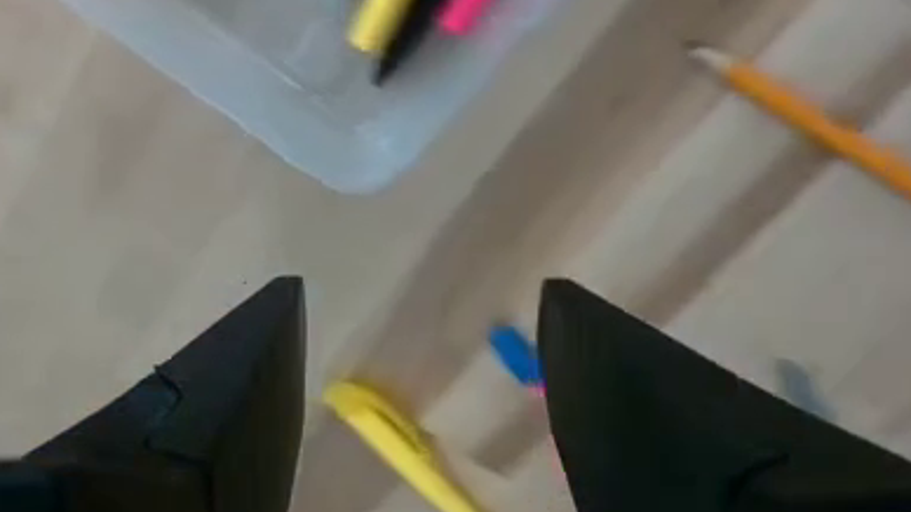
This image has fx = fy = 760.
Would the centre of the photo get closer to the long yellow pencil located at 888,167 if the long yellow pencil located at 888,167 were nudged slightly leftward?
1: yes 2: no

1

To come at the long yellow pencil located at 888,167 from its side facing the gripper, should you approach it from its right or left, in the camera's view?
1: right 2: left

2

